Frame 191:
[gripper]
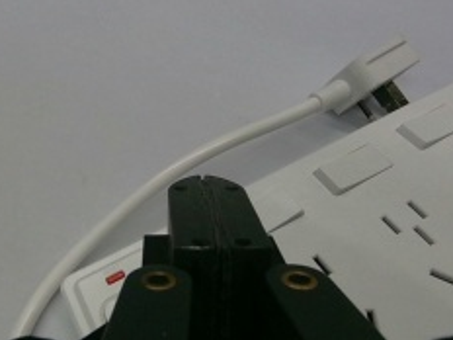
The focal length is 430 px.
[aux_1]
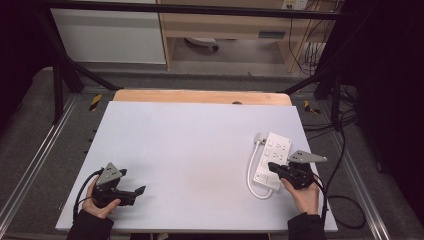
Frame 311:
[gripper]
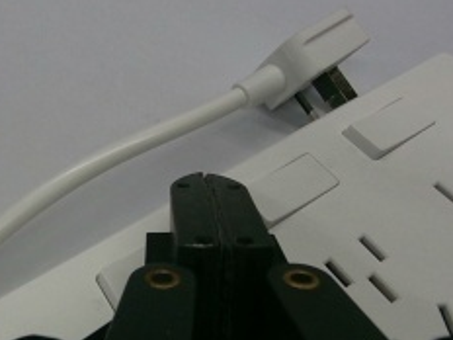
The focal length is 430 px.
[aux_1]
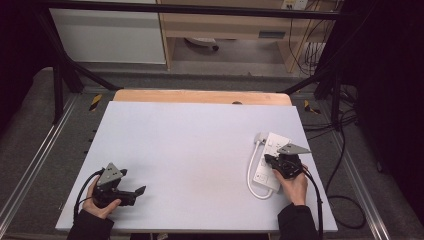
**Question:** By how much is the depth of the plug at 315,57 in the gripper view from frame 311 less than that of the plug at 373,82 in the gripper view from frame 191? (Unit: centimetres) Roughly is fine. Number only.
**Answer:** 5

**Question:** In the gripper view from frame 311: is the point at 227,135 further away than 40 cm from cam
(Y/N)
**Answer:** N

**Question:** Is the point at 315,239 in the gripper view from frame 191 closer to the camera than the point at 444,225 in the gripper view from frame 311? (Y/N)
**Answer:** N

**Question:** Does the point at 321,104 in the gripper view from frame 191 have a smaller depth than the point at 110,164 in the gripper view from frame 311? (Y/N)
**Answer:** N

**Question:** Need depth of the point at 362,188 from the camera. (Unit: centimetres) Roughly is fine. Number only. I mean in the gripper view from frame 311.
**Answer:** 13

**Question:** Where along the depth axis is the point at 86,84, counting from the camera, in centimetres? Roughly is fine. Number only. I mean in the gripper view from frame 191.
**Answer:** 25

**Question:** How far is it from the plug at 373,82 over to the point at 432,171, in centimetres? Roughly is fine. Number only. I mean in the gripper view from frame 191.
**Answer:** 5

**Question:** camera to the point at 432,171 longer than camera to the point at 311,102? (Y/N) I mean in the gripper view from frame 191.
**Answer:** N

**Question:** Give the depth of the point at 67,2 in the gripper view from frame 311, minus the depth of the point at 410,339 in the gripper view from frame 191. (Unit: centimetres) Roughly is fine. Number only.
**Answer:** 8

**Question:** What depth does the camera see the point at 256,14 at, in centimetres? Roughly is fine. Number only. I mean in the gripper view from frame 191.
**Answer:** 30

